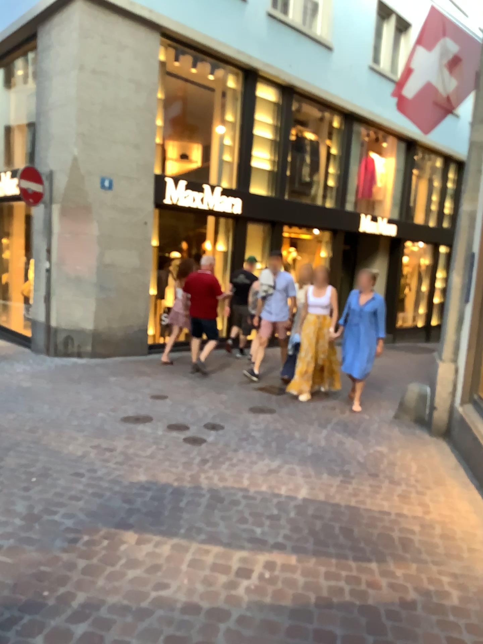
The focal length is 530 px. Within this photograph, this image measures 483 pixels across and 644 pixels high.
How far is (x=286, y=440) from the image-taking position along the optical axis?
4465 mm

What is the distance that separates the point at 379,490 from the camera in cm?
346

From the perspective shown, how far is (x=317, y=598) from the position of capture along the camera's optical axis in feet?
7.19

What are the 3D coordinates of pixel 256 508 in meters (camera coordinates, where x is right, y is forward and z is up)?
(0.09, 3.05, -1.12)

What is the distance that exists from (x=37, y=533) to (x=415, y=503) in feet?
7.22

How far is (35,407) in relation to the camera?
4.80 m

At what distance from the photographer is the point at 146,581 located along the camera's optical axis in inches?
88.0

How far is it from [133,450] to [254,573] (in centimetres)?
176

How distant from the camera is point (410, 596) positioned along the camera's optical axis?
88.7 inches

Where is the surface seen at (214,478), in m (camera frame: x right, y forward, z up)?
(-0.18, 3.48, -1.08)

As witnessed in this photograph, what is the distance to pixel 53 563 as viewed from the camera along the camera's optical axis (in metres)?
2.31

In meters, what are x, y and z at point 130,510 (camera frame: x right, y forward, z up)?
(-0.60, 2.90, -1.08)

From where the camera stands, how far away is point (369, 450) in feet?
14.2

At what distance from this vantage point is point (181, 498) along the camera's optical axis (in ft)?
10.2

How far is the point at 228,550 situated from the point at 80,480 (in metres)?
1.17
